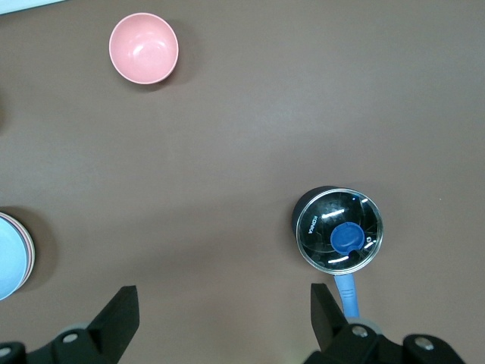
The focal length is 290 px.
Query: Exercise: find the lateral displacement from the fingertips to the pot located at (340,230). Write numbers in words.
Result: right by nineteen centimetres
Query: The pot located at (340,230) — how far ahead of the fingertips along the approach axis? Write numbers in words.
Result: thirty-six centimetres
